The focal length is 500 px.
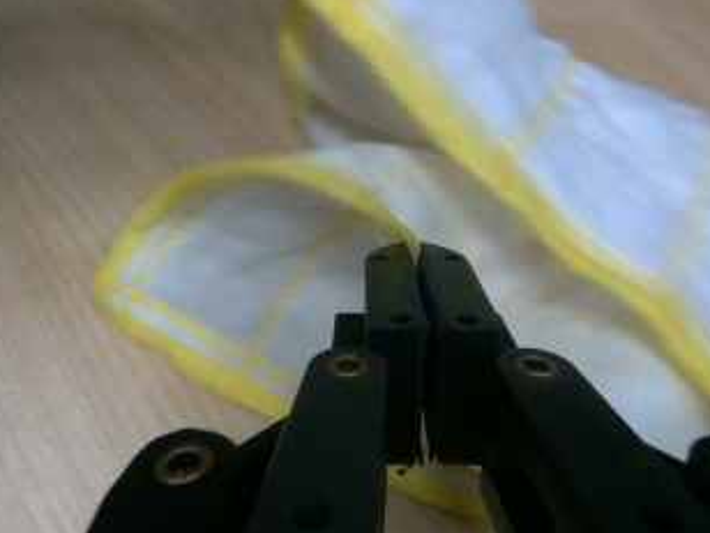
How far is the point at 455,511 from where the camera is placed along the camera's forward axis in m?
0.11

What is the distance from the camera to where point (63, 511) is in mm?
117

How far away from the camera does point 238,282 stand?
0.451 feet

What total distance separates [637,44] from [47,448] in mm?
286

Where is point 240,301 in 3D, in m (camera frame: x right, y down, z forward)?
(-0.030, 0.009, 0.134)

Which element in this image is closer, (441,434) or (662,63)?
(441,434)

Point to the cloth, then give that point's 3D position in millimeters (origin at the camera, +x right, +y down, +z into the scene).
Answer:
(254, 254), at (-28, -3, 143)

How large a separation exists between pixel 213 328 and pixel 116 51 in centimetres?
12.5

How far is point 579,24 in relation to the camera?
0.789ft

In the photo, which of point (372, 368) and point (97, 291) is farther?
point (97, 291)

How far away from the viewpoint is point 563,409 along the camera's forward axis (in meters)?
0.06

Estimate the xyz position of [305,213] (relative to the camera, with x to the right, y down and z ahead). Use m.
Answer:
(-0.015, -0.016, 0.149)

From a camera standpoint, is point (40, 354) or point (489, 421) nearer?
point (489, 421)

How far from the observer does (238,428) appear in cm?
12.3

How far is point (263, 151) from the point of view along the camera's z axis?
17.5 cm

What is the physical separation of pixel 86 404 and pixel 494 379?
10.7 cm

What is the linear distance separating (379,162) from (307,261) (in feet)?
0.11

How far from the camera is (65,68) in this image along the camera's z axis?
7.09 inches
